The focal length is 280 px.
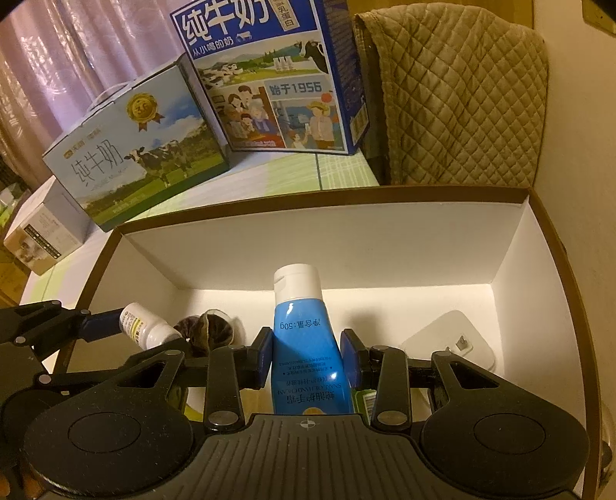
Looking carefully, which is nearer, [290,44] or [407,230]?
[407,230]

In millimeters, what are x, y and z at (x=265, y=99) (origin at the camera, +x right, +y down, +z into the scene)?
(-58, -234, 358)

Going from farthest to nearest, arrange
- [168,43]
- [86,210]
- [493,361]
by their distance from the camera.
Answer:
[168,43]
[86,210]
[493,361]

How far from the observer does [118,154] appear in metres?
0.351

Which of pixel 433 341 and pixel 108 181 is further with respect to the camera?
pixel 108 181

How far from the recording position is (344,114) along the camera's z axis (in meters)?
0.336

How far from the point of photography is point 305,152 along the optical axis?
418 millimetres

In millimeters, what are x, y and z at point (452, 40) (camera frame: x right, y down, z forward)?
(243, -374, 322)

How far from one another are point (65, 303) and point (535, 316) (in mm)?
623

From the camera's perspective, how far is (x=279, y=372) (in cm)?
12.5

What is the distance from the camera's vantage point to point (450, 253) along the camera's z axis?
8.03 inches

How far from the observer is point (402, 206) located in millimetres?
174

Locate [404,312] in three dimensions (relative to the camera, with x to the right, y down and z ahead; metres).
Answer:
(0.085, 0.042, 0.242)

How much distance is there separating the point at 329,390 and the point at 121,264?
23.0 cm

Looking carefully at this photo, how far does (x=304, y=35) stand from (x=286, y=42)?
2.6cm

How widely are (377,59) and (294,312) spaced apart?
0.414m

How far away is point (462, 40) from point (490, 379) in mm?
527

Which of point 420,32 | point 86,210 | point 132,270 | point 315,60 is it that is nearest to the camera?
point 132,270

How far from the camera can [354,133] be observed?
37.3cm

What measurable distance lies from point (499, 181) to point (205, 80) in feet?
2.090

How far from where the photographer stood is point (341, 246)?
0.215 m

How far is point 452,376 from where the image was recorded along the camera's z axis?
7.0 cm

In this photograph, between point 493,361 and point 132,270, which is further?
point 132,270
